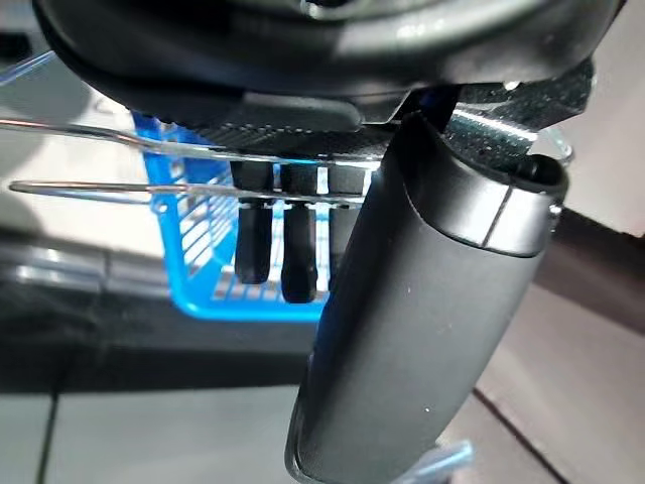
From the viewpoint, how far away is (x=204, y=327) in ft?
2.32

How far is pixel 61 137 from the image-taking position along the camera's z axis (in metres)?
0.54

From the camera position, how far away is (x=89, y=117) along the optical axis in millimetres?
544

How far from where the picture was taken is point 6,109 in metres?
0.49

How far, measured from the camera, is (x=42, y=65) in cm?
49.0

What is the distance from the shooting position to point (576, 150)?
762 mm

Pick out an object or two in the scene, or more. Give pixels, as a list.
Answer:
- wire handles (121, 188)

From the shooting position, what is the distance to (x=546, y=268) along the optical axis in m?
0.98
